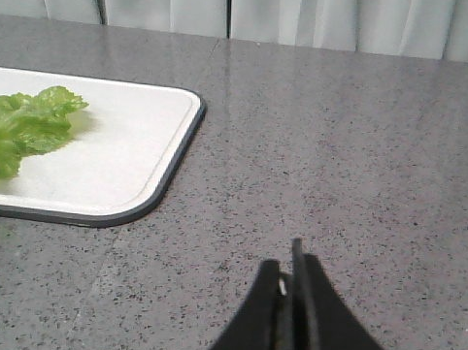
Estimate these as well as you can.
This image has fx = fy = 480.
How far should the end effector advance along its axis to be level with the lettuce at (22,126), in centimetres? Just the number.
32.4

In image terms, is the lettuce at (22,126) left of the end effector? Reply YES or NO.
YES

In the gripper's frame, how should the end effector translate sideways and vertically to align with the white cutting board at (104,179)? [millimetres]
157 left, 86 down

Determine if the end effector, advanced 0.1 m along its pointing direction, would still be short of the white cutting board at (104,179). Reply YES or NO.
YES

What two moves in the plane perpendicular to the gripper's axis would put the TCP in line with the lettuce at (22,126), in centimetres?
24.1 left, 5.1 down

